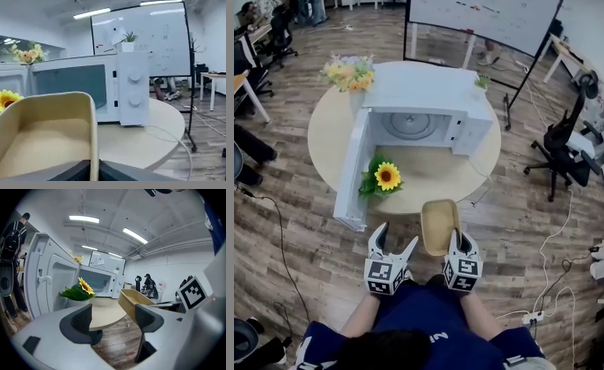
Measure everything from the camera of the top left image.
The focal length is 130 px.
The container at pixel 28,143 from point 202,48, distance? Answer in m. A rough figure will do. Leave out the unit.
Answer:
5.6
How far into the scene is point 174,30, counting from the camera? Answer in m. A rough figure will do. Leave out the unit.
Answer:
1.5
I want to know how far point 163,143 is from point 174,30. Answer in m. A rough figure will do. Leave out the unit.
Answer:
1.5
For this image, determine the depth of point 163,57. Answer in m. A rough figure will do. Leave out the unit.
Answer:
1.6
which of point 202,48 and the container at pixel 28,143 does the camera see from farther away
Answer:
point 202,48
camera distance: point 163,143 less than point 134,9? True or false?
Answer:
True.
